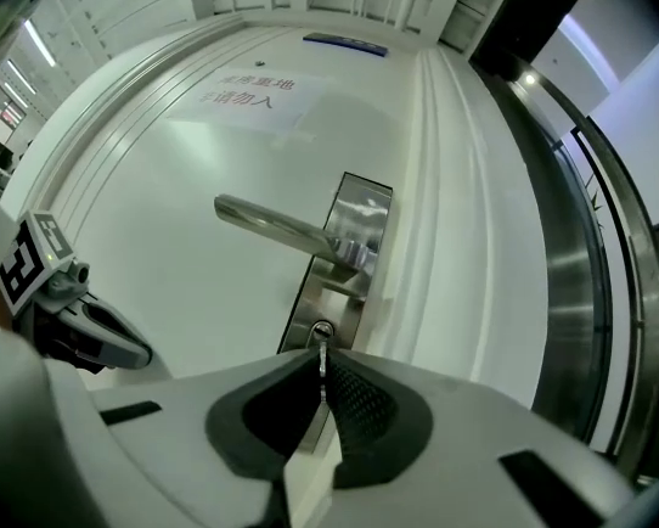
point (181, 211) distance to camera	19.7 cm.
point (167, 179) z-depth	20.1 cm.
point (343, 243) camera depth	13.7 cm.
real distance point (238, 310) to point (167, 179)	22.6 cm.
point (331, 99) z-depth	27.5 cm.
